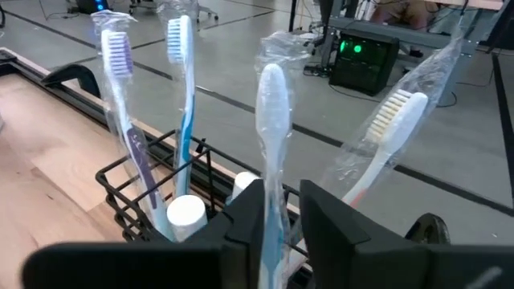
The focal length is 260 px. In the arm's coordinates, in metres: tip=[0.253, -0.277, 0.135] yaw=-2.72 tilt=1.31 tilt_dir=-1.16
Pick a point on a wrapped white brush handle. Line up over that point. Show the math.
Wrapped white brush handle: pixel (271, 152)
Spot straight below the gripper: (280, 204)
Error right in the picture ≈ -0.005 m
Error up in the picture ≈ 0.012 m
Picture right, in the arm's axes = (cos(yaw), sin(yaw)) = (cos(-2.72), sin(-2.72)) = (-0.912, -0.409)
Picture up, in the arm's axes = (-sin(yaw), cos(yaw)) = (0.409, -0.912)
Move = error right * picture right + error up * picture up = -0.005 * (-0.912, -0.409) + 0.012 * (0.409, -0.912) = (0.009, -0.009) m
New position = tip + move = (0.253, -0.277) + (0.009, -0.009) = (0.262, -0.286) m
Length of the move = sqrt(0.009^2 + (-0.009)^2) = 0.013 m
Lined up to begin with (within 0.02 m)? 0.013 < 0.02, so yes
